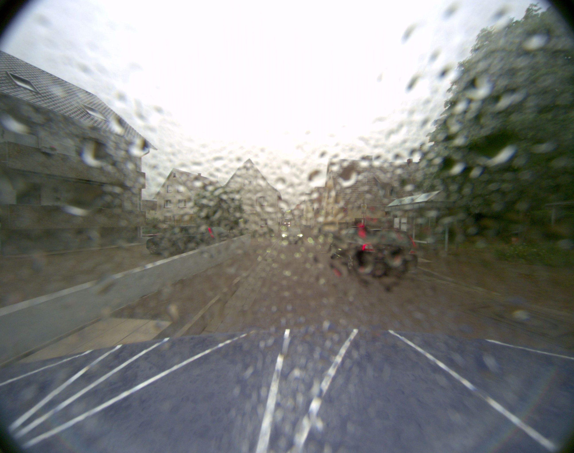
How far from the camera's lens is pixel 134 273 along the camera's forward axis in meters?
7.11

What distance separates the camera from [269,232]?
84.5 feet

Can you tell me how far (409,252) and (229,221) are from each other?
933cm

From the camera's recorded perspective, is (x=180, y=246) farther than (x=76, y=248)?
No

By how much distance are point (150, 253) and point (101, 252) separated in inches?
161

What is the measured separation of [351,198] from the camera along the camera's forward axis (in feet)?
78.8

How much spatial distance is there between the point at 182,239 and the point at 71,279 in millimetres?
3759

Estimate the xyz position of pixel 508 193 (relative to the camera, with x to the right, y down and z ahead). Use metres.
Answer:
(8.35, -1.32, 7.64)

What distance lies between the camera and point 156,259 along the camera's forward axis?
31.0ft

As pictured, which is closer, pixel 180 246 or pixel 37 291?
pixel 37 291

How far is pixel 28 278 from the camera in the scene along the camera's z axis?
20.9 feet

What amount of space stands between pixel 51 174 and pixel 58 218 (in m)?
2.22

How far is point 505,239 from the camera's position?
47.3ft

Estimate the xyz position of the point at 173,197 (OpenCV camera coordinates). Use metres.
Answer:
(-19.58, -5.38, 34.39)

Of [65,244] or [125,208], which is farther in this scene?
[125,208]

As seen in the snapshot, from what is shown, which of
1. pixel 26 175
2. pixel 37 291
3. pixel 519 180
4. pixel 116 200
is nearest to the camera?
pixel 37 291

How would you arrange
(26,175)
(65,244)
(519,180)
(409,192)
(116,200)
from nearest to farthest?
(519,180), (26,175), (65,244), (116,200), (409,192)

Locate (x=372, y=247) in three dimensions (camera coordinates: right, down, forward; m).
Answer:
(2.27, 0.51, 5.40)

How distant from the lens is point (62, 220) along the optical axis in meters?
10.5

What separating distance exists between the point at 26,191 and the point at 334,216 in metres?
24.7

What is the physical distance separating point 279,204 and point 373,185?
13.5 m

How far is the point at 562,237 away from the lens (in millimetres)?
13642

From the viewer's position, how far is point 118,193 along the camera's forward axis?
568 inches
